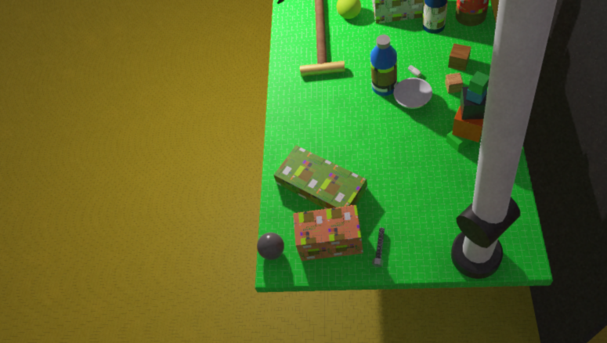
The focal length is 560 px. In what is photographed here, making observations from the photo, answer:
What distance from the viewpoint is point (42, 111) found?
2.551 m

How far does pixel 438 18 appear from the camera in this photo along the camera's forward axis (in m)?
1.379

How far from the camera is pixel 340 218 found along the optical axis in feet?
3.629

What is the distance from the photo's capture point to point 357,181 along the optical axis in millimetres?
1191

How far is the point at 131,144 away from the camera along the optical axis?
2.381 meters

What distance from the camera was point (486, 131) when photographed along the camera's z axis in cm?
74.8

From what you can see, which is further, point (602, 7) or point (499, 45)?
point (602, 7)

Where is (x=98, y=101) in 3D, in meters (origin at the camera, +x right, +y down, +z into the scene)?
(-0.932, -0.318, 2.535)

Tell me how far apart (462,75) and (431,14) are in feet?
0.559

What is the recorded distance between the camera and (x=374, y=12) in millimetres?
1449

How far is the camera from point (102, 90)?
2566 millimetres

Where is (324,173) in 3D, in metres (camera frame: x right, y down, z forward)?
(0.046, 0.004, 1.212)

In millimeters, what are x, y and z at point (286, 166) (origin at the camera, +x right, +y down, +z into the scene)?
(-38, -11, 1235)

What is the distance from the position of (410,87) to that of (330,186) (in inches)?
13.19

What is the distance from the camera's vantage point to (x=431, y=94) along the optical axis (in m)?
1.293

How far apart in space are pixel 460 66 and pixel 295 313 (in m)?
1.010

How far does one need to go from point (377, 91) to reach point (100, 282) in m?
1.325

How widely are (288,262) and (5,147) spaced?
1862 millimetres

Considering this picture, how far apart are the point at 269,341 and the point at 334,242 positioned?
90.9cm
